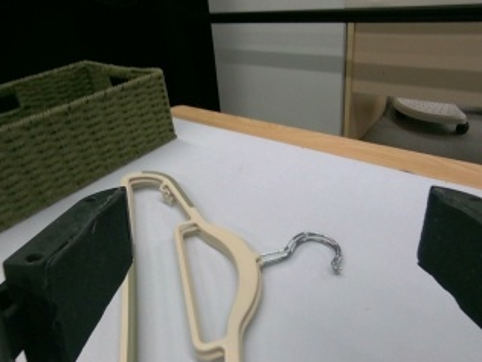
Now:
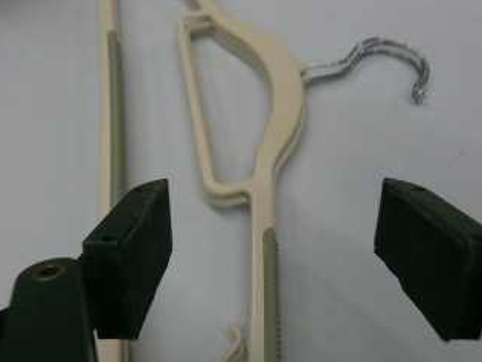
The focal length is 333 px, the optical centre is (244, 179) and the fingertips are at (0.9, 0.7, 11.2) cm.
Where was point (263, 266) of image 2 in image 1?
out of view
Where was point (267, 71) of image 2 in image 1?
[234, 258]
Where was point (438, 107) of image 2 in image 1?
[350, 276]
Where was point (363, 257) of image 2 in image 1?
out of view
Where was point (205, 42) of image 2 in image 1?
[193, 240]
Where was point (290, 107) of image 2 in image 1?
[250, 282]
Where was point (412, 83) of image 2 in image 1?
[331, 260]
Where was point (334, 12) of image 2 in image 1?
[278, 215]
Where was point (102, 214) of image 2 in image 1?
out of view
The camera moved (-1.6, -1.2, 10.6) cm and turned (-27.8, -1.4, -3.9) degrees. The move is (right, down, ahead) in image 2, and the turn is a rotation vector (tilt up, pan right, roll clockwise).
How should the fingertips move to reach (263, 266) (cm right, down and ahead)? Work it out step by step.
In image 1: out of view, so can't triangulate
Depth ≈ 15.9 cm
Right of the camera = (x - centre x) * depth / focal length = (263 - 244) * 15.9 / 333 = 0.9 cm
Down from the camera = (y - centre y) * depth / focal length = (266 - 179) * 15.9 / 333 = 4.2 cm
From the fingertips = (right, down, depth) - fingertips = (0.9, 4.2, 15.9) - (0.9, 0.7, 11.2) = (0.0, 3.5, 4.7) cm
Is that point where the fingertips would close? no
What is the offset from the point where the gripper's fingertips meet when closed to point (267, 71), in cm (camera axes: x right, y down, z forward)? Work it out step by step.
In image 1: (234, 258)
Lens distortion: small
Without the rotation = (234, 258) rotated by (27.8, 1.4, 3.9) degrees = (243, 93)
Shift in x = 243 - 267 = -24 px
Pixels from centre = 243 - 244 = -1 px
Depth = (focal length * move right - pixels from centre * move ahead) / shift = (333 * (-1.6) - (-1) * 10.6) / (-24) = (-532.8 - (-10.6)) / (-24) = -522.2 / (-24) = 21.8 cm
Right of the camera = (x - centre x) * depth / focal length = (267 - 244) * 21.8 / 333 = 1.5 cm
Down from the camera = (y - centre y) * depth / focal length = (71 - 179) * 21.8 / 333 = -7.1 cm
From the fingertips = (right, down, depth) - fingertips = (1.5, -7.1, 21.8) - (0.9, 0.7, 11.2) = (0.6, -7.8, 10.6) cm
Is that point where the fingertips would close? no
